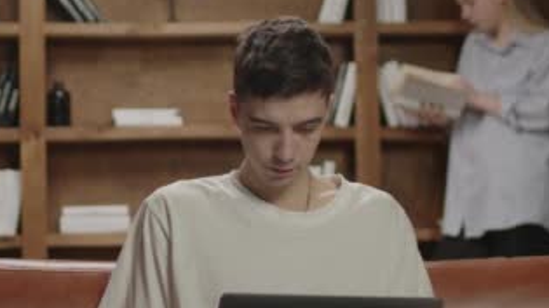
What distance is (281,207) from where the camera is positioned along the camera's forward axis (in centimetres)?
202

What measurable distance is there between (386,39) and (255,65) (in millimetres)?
2902

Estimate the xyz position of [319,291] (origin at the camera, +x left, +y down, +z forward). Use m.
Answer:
(-0.07, 0.22, 1.95)

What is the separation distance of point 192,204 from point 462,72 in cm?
264

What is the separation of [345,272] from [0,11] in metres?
3.02

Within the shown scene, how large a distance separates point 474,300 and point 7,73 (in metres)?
2.61

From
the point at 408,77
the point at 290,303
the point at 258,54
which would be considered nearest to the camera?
the point at 290,303

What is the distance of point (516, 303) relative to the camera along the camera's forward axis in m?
2.29

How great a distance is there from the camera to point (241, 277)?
1925 mm

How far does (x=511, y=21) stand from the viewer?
4333 millimetres

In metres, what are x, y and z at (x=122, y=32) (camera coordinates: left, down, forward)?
(0.55, -0.44, 4.40)

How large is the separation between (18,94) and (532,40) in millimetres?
1861

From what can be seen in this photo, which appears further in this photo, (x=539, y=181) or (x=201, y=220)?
(x=539, y=181)

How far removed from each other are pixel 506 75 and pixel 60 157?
1708mm

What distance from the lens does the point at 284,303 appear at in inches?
60.5

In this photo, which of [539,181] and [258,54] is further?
[539,181]

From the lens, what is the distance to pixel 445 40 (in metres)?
4.75

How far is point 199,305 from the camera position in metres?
1.91

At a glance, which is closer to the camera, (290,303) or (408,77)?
(290,303)

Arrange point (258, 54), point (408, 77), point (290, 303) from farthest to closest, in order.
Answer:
point (408, 77) → point (258, 54) → point (290, 303)

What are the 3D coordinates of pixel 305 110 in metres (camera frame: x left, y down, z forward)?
(-0.05, -0.07, 1.90)

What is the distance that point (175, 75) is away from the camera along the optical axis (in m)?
4.71

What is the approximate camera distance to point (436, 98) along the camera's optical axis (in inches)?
167
